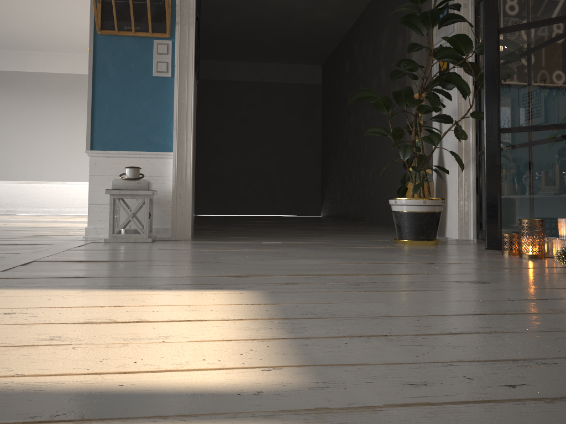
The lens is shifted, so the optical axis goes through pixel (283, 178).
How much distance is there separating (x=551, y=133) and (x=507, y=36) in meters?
0.59

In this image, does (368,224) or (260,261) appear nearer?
(260,261)

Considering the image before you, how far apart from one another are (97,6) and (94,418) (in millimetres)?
3320

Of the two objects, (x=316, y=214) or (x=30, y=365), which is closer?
(x=30, y=365)

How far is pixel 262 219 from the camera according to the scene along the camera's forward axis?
7.30 metres

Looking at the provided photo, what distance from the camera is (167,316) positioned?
3.57 feet

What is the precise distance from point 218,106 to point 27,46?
3541mm

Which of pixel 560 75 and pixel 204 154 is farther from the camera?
pixel 204 154

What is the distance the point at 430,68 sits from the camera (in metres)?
3.18

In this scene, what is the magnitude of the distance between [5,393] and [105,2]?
3.23 metres

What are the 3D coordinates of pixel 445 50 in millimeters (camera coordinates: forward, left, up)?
(3095, -1030, 812)

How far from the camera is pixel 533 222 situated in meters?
2.55

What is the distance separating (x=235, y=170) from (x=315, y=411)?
8.91 metres

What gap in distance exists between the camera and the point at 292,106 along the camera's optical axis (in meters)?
9.65

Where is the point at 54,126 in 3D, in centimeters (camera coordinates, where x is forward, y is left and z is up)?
(905, 423, 96)

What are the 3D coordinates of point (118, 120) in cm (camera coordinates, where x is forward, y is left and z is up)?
(336, 113, 40)

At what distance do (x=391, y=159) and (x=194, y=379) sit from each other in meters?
5.24

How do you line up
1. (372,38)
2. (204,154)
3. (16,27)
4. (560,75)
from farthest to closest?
(204,154) > (16,27) > (372,38) > (560,75)

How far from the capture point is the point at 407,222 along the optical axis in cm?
307

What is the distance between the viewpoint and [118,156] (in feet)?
11.0

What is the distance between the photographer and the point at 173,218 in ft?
10.9

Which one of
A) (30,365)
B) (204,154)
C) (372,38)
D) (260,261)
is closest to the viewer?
(30,365)

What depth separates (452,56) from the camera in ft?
10.2
